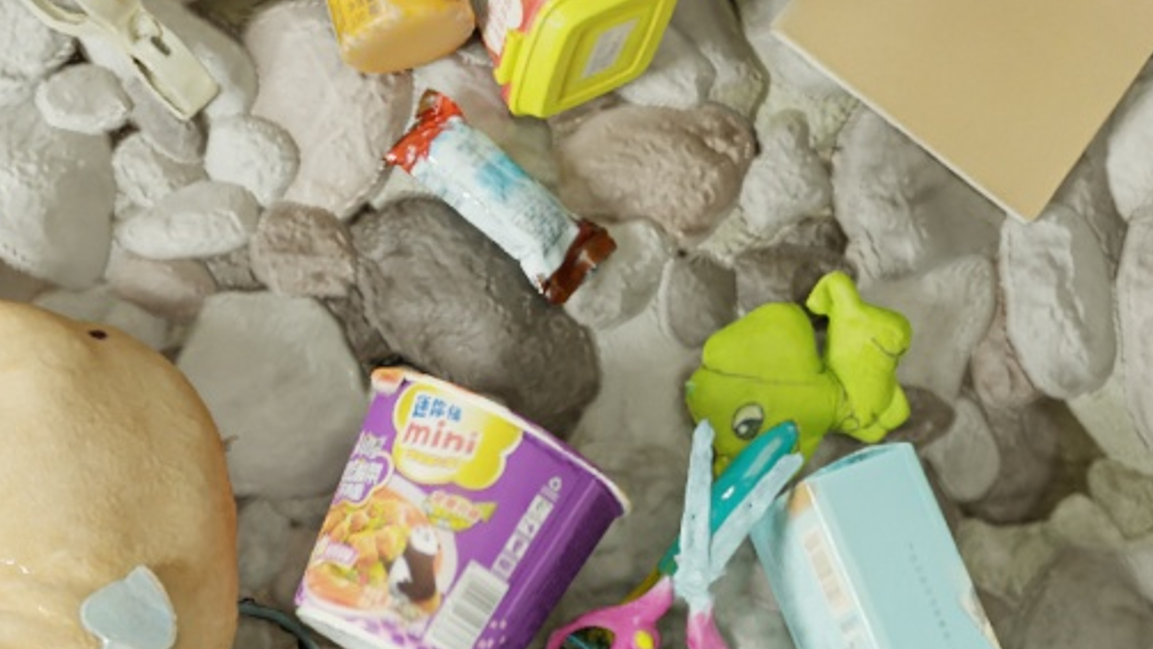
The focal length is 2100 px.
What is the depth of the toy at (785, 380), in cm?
88.1
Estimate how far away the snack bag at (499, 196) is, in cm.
87.8
